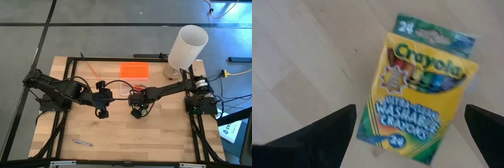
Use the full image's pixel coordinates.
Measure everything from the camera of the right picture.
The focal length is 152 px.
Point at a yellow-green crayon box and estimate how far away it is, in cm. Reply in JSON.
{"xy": [418, 93], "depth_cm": 11.7}
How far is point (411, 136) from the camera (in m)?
0.126
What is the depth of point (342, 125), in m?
0.082
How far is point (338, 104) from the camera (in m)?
0.159
